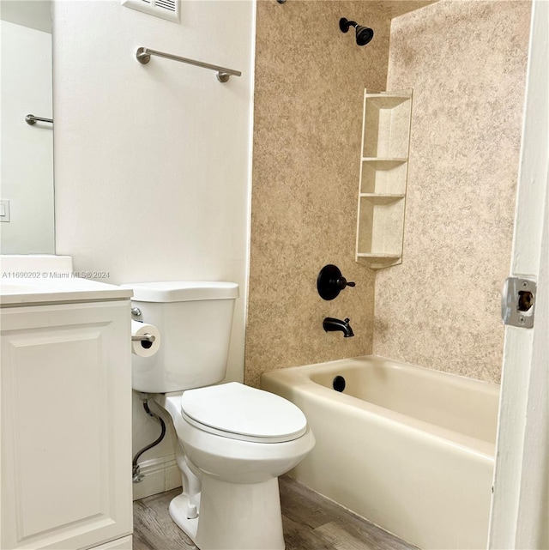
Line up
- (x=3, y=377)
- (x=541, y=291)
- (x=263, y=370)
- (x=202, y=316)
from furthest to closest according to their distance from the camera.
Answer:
(x=263, y=370), (x=202, y=316), (x=3, y=377), (x=541, y=291)

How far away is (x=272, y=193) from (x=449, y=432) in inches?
47.9

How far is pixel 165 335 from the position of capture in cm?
173

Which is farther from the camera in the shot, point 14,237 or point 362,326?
point 362,326

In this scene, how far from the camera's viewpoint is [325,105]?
235cm

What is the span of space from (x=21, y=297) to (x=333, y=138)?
5.55 ft

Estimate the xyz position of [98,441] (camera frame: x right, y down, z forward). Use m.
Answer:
(-0.46, 0.43, 1.29)

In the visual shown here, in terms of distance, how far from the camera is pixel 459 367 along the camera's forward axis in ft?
7.55

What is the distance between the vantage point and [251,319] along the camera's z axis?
2207mm

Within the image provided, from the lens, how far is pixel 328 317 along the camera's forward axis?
2465mm

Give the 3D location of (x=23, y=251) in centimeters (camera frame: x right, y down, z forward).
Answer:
(-83, -8, 163)

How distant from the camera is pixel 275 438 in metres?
1.41

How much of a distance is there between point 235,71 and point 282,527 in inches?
68.2

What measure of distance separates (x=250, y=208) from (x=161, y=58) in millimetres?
683

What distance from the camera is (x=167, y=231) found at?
6.40ft

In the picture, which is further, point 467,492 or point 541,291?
point 467,492

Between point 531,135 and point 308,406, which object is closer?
point 531,135

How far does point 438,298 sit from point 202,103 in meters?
1.40

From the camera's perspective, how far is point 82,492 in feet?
4.16

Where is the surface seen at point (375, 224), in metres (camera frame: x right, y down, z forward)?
(0.54, -0.27, 2.62)

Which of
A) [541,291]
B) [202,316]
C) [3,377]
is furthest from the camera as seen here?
[202,316]

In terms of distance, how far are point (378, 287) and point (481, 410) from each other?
830mm

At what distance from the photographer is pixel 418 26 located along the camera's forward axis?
2.44 metres
